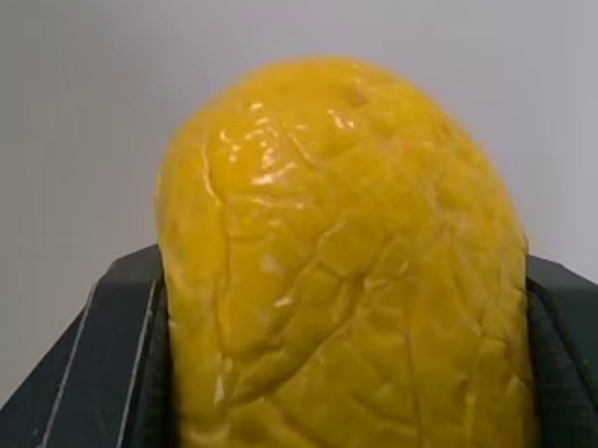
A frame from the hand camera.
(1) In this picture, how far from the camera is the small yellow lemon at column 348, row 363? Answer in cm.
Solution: Around 6.4 cm.
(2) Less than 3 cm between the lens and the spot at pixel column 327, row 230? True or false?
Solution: False.
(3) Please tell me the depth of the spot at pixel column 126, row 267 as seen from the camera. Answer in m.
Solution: Around 0.077 m.
